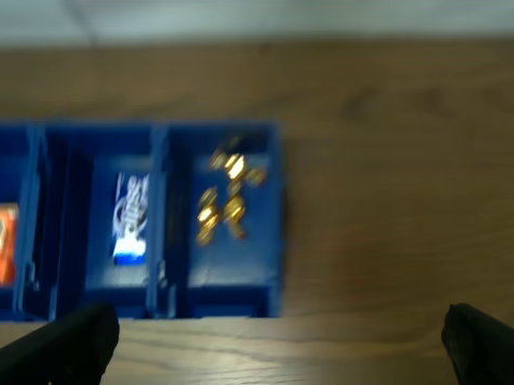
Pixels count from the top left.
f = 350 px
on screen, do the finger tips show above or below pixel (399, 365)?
above
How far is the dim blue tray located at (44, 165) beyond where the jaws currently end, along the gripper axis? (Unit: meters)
0.185 meters
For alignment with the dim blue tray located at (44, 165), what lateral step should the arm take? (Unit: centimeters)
19.9 centimeters to the left
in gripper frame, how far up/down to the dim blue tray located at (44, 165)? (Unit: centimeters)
3.9 centimeters down
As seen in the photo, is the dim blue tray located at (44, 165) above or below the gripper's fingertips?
above
